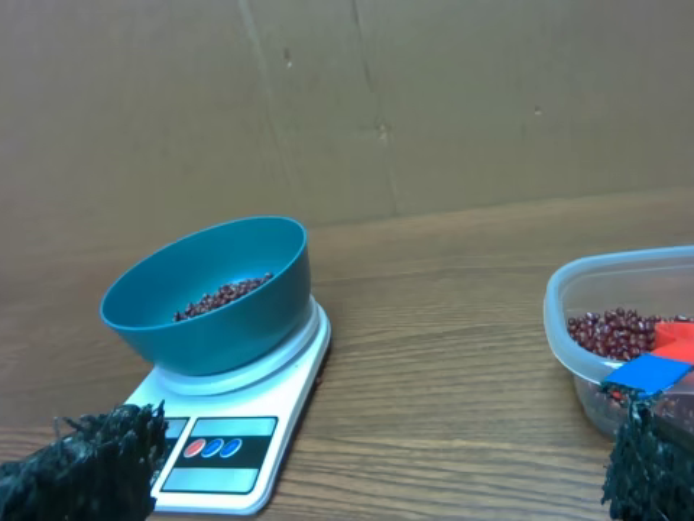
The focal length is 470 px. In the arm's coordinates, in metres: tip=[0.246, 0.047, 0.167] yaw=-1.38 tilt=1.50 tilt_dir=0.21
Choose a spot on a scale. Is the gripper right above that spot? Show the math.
Scale: at (233, 411)
Spot straight below the gripper: below the picture
Offset right in the picture ≈ -0.152 m
Offset up in the picture ≈ 0.177 m
Picture right, in the arm's axes = (cos(yaw), sin(yaw)) = (cos(-1.38), sin(-1.38)) = (0.190, -0.982)
Picture up, in the arm's axes = (-sin(yaw), cos(yaw)) = (0.982, 0.190)
Move = offset right · picture right + offset up · picture up = -0.152 · (0.190, -0.982) + 0.177 · (0.982, 0.190) = (0.145, 0.183) m
Target = tip + move = (0.246, 0.047) + (0.145, 0.183) = (0.391, 0.230) m
Distance to move = √(0.145² + 0.183²) = 0.233 m
Lined up (within 0.02 m)? 0.233 ≥ 0.02, so no
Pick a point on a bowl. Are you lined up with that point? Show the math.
Bowl: at (208, 345)
Spot straight below the gripper: below the picture
Offset right in the picture ≈ -0.153 m
Offset up in the picture ≈ 0.188 m
Picture right, in the arm's axes = (cos(yaw), sin(yaw)) = (cos(-1.38), sin(-1.38)) = (0.190, -0.982)
Picture up, in the arm's axes = (-sin(yaw), cos(yaw)) = (0.982, 0.190)
Move = offset right · picture right + offset up · picture up = -0.153 · (0.190, -0.982) + 0.188 · (0.982, 0.190) = (0.156, 0.186) m
Target = tip + move = (0.246, 0.047) + (0.156, 0.186) = (0.402, 0.233) m
Distance to move = √(0.156² + 0.186²) = 0.243 m
Lined up (within 0.02 m)? 0.243 ≥ 0.02, so no
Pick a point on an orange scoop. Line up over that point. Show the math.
Orange scoop: at (690, 342)
Spot straight below the gripper: below the picture
Offset right in the picture ≈ 0.142 m
Offset up in the picture ≈ 0.138 m
Picture right, in the arm's axes = (cos(yaw), sin(yaw)) = (cos(-1.38), sin(-1.38)) = (0.190, -0.982)
Picture up, in the arm's axes = (-sin(yaw), cos(yaw)) = (0.982, 0.190)
Move = offset right · picture right + offset up · picture up = 0.142 · (0.190, -0.982) + 0.138 · (0.982, 0.190) = (0.162, -0.113) m
Target = tip + move = (0.246, 0.047) + (0.162, -0.113) = (0.408, -0.066) m
Distance to move = √(0.162² + (-0.113)²) = 0.198 m
Lined up already (within 0.02 m)? 0.198 ≥ 0.02, so no
